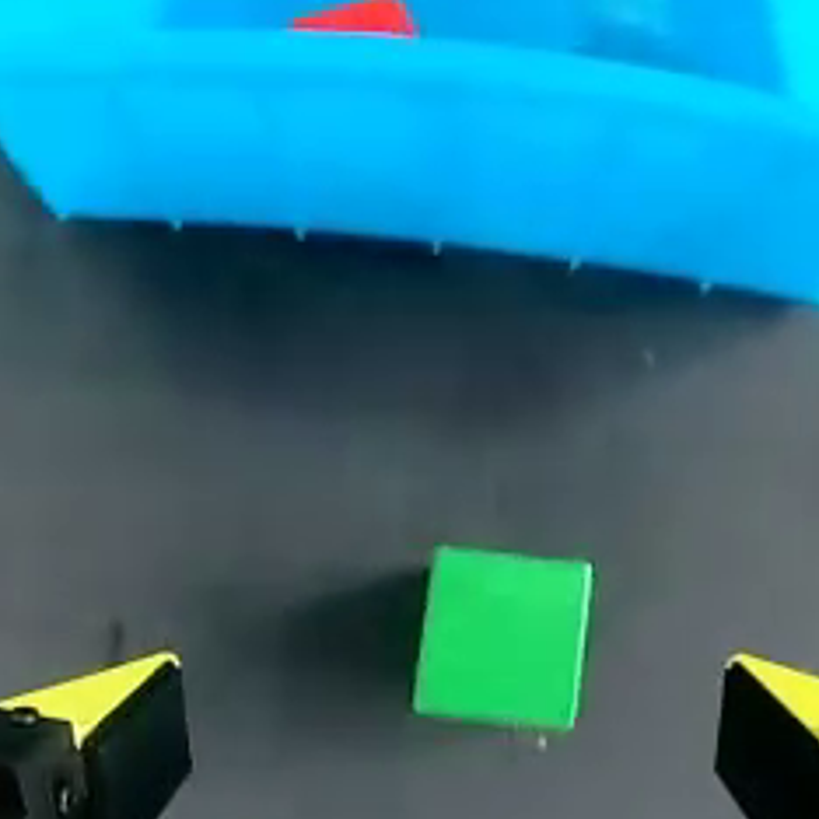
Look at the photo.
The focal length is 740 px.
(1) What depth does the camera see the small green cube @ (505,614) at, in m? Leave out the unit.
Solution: 0.129
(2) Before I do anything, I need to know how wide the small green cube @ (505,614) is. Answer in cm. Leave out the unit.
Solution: 2.8
